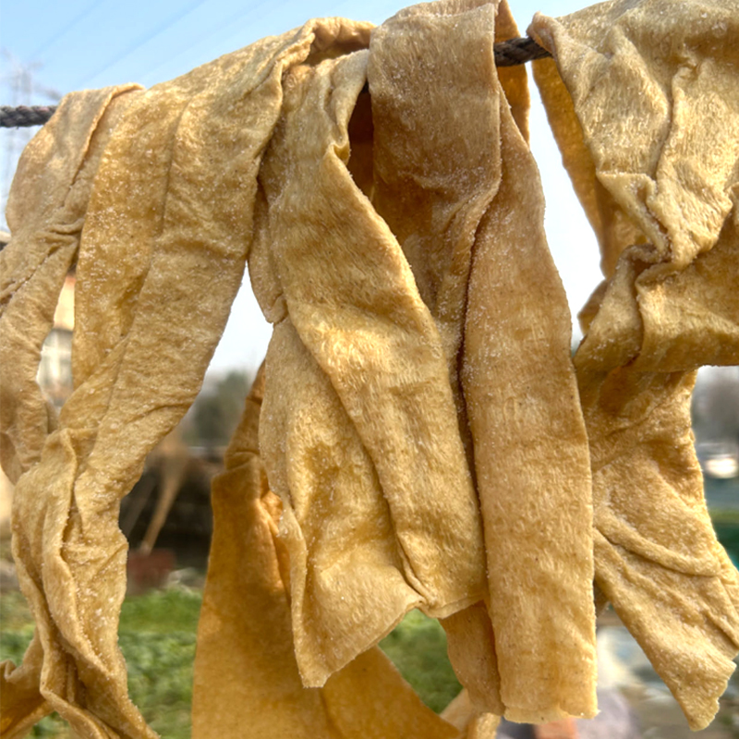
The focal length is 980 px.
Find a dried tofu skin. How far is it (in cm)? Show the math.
Position in the image: (356, 393)
Edges: (305, 65), (383, 633)
Apparent size = sqrt((383 - 305)^2 + (633 - 65)^2) = 573 px
Real size ≈ 24.3 cm
Depth = focal length * real size / apparent size = 980 * 24.3 / 573 = 41.6 cm
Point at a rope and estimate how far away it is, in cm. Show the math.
Position in the image: (518, 52)
Edges: (495, 54), (545, 49)
Apparent size = sqrt((545 - 495)^2 + (54 - 49)^2) = 50 px
Real size ≈ 2.3 cm
Depth = focal length * real size / apparent size = 980 * 2.3 / 50 = 45.1 cm
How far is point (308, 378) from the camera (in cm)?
42.4
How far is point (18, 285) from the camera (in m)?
0.488
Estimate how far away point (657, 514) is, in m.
0.419
